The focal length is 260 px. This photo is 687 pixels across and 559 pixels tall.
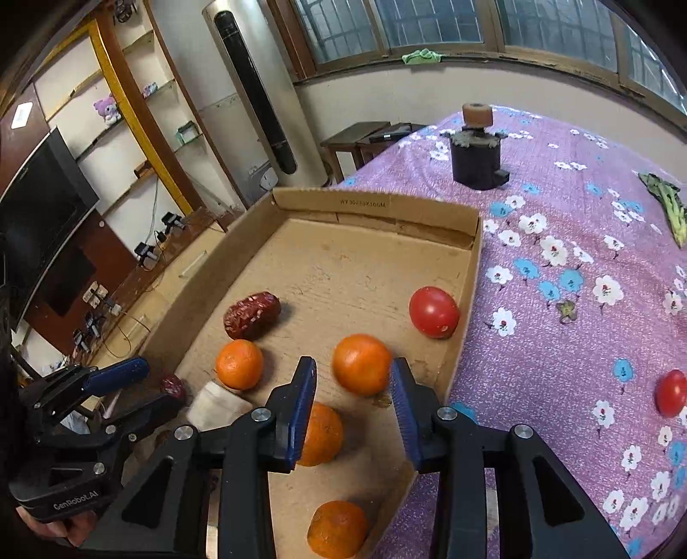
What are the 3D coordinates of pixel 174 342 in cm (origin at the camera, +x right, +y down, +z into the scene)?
(-15.0, 3.9, 18.7)

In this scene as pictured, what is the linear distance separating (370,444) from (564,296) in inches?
6.70

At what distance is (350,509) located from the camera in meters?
0.09

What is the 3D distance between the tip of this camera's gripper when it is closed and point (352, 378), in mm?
9

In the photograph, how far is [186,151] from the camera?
4.409 feet

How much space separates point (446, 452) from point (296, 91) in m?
2.15

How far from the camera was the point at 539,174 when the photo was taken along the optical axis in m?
0.24

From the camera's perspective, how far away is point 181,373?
0.18 meters

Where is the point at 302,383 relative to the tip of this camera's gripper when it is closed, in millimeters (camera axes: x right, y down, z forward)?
(-19, -3, -32)

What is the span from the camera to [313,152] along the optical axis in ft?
5.52

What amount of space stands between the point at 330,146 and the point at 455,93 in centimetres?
72.5

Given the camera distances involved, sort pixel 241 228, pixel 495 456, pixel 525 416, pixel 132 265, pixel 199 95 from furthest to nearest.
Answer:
pixel 132 265 → pixel 199 95 → pixel 241 228 → pixel 525 416 → pixel 495 456

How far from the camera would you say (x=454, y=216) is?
0.18 m

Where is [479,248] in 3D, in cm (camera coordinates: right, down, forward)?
(8.1, -3.0, 15.0)

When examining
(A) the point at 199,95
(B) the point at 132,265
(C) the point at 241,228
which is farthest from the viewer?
(B) the point at 132,265

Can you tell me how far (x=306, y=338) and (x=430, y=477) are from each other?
0.395ft

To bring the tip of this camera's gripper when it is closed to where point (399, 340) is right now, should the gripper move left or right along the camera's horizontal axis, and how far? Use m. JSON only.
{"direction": "right", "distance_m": 0.030}

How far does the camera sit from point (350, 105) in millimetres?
1366

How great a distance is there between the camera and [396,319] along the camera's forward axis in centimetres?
17.4

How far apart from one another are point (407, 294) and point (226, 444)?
0.15m

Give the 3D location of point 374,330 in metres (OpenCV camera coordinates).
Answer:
(0.016, 0.022, 0.172)

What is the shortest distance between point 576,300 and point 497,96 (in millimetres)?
1203

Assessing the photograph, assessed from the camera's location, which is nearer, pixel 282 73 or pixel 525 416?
pixel 525 416

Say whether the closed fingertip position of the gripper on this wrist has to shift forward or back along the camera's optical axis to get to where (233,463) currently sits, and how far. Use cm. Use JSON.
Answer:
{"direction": "back", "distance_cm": 7.5}

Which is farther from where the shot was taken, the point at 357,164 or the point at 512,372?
the point at 357,164

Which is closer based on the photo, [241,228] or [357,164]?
[241,228]

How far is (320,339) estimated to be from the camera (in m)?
0.18
